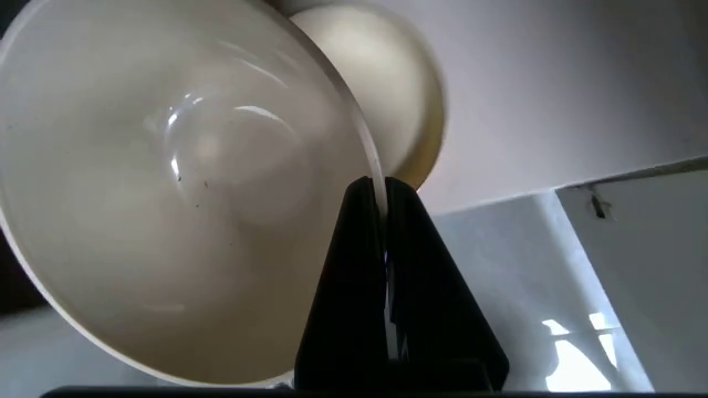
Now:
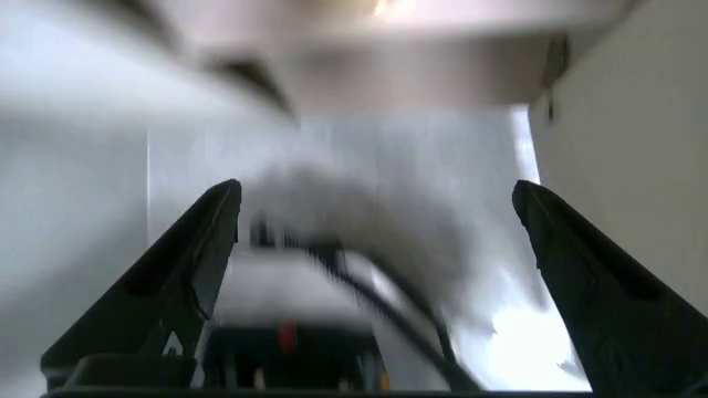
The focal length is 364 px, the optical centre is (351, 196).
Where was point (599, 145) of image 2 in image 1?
[702, 285]
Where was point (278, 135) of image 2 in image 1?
hidden
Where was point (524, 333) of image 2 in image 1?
out of view
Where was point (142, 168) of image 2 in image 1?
hidden
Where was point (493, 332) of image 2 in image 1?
out of view
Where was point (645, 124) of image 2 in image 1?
out of view
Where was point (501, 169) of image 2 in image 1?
[539, 253]
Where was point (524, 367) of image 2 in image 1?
out of view
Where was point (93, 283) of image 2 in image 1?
out of view
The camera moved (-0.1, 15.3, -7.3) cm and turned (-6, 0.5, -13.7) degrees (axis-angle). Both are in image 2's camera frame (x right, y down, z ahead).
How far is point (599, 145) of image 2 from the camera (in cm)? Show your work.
Same point in image 1: (702, 285)
Lens distortion: small
With the camera's turn undone = (702, 285) rotated by (6, -0.5, 13.7) degrees = (660, 322)
Shift in y = 322 - 145 = 177 px
Pixels from centre = 322 - 196 = 126 px
Depth = (focal length · move down - pixels from centre · move ahead) / shift = (364 · 15.3 - 126 · (-7.3)) / 177 = (5569.2 - (-919.8)) / 177 = 6489 / 177 = 36.7 cm
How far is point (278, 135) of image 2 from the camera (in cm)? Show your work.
Same point in image 1: hidden, so can't triangulate
Depth by eye ≈ 78.8 cm
